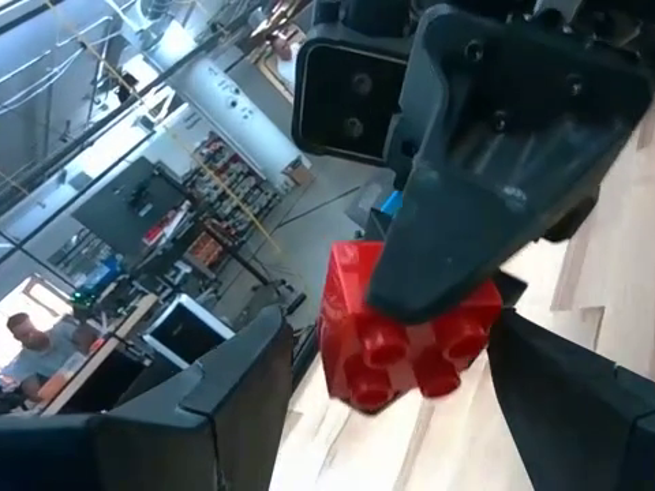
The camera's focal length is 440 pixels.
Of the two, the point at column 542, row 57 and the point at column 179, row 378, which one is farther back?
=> The point at column 542, row 57.
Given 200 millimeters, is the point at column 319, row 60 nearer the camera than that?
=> Yes.
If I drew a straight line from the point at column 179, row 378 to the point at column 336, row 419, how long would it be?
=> Roughly 407 millimeters.
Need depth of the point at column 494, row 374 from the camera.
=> Roughly 97 millimeters.
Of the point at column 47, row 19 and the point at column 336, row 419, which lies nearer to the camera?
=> The point at column 336, row 419.
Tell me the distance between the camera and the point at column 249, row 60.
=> Roughly 4979 millimeters.
